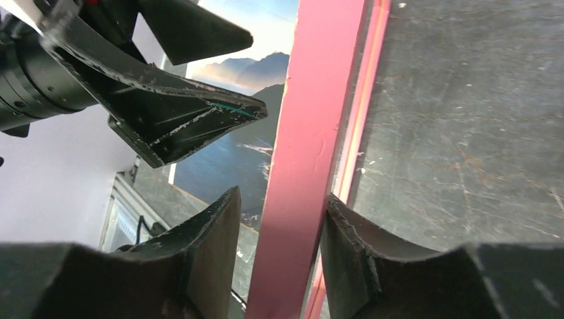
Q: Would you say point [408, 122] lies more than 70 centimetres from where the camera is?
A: No
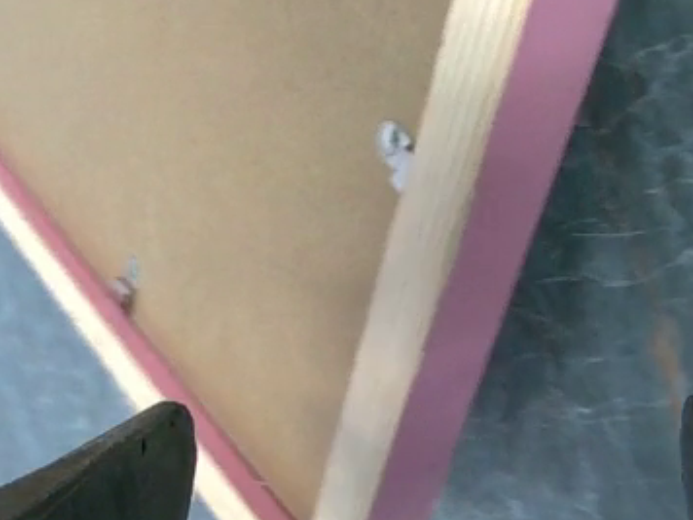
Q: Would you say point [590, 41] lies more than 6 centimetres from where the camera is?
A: Yes
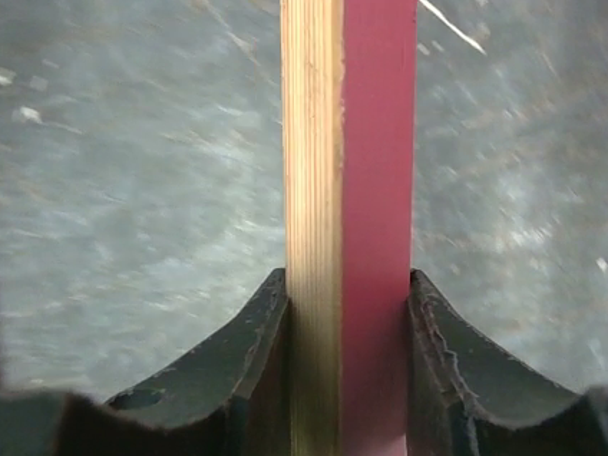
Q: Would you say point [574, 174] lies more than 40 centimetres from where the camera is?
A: No
